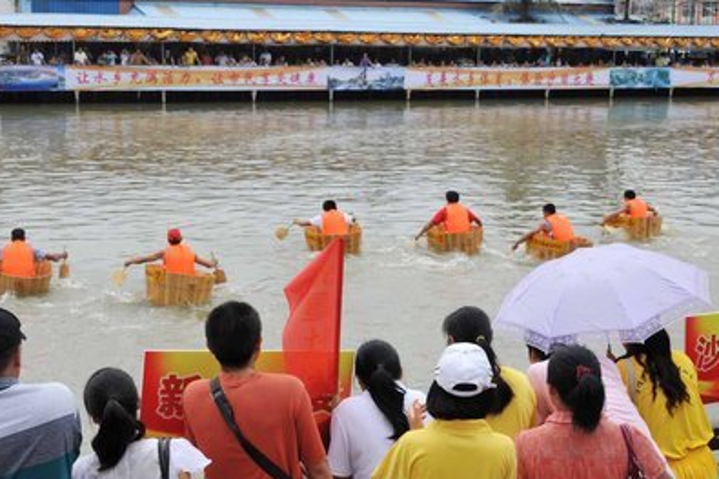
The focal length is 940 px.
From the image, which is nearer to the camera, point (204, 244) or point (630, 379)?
point (630, 379)

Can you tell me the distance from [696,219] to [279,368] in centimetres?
1355

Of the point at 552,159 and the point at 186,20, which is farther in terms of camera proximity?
the point at 186,20

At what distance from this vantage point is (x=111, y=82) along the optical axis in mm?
36982

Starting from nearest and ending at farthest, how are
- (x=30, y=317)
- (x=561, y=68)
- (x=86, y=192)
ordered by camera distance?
(x=30, y=317)
(x=86, y=192)
(x=561, y=68)

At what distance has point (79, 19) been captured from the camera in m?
38.0

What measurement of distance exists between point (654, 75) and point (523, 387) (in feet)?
147

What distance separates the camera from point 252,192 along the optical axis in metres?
19.0

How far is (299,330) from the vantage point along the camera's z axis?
15.9 feet

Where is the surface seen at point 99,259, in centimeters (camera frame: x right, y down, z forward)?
(-371, 28, 1340)

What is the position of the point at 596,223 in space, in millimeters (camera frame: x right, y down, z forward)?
(4109, -286, 16314)

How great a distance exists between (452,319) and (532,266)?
9.33 m

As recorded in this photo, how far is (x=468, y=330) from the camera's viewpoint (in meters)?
3.98

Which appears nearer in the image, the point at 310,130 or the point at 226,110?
the point at 310,130

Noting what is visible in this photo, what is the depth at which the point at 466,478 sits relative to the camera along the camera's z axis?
3058mm

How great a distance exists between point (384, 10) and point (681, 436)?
49528mm

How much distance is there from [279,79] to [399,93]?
607 cm

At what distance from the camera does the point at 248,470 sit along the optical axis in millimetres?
3402

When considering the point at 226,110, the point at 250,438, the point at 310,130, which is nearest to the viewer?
the point at 250,438

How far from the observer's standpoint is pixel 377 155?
2465 cm

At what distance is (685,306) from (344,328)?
21.2 feet

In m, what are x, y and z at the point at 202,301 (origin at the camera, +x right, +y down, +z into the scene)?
(-1.85, 0.73, 11.13)

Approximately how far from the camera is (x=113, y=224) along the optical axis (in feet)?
51.6
